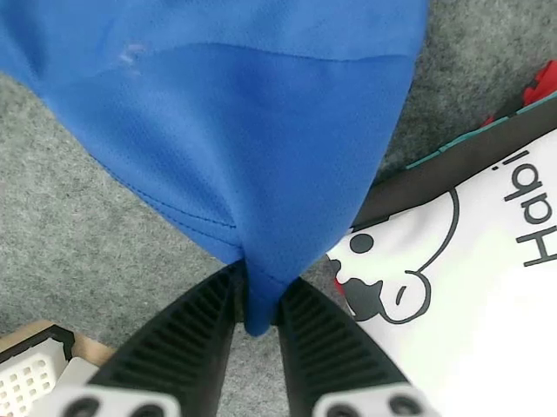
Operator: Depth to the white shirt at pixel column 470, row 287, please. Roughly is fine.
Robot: 8 inches
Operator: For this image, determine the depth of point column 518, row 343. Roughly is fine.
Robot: 8 inches
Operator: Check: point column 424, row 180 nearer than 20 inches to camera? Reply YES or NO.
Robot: YES
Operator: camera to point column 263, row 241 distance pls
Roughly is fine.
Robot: 5 inches
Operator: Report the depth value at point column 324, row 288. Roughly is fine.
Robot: 10 inches
